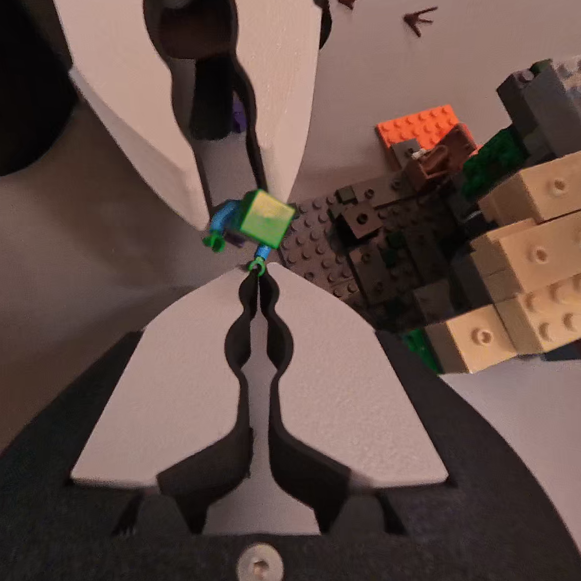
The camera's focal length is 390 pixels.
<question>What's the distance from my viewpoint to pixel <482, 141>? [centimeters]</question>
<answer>24.3 cm.</answer>
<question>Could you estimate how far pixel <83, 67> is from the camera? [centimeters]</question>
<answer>9.9 cm.</answer>
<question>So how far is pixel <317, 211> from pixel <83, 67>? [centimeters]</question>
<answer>13.4 cm.</answer>
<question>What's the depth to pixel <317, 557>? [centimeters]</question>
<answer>5.1 cm.</answer>
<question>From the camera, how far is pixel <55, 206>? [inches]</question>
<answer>7.6 in.</answer>
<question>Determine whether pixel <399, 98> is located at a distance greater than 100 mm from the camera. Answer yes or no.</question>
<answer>Yes.</answer>
